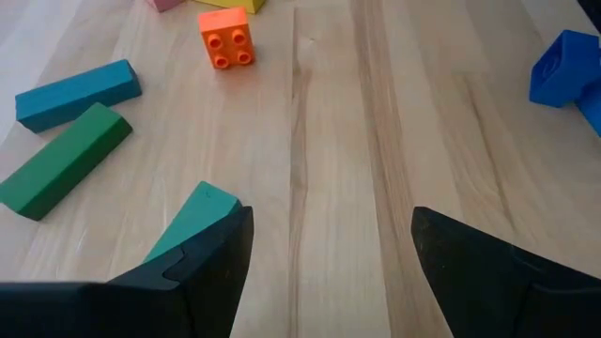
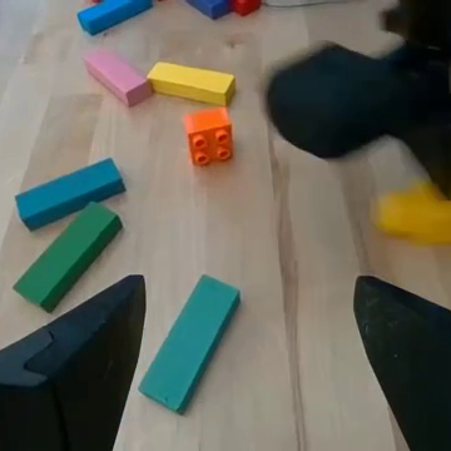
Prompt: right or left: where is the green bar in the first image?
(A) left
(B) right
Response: (A)

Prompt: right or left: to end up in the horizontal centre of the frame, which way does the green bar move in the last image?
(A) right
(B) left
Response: (A)

